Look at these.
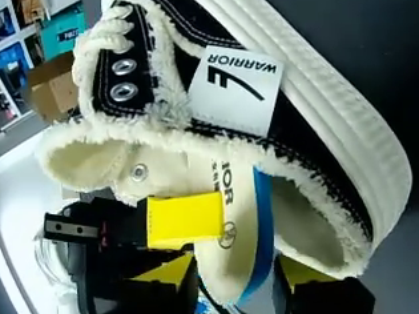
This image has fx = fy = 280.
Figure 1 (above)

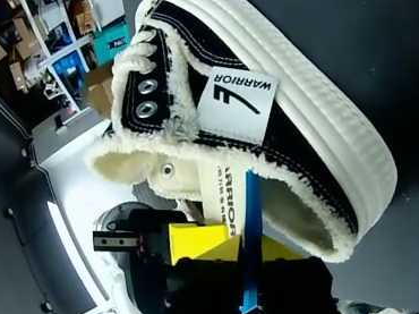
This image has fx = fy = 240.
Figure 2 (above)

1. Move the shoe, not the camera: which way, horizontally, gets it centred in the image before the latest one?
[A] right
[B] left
[A] right
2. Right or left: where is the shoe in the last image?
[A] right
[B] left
[A] right
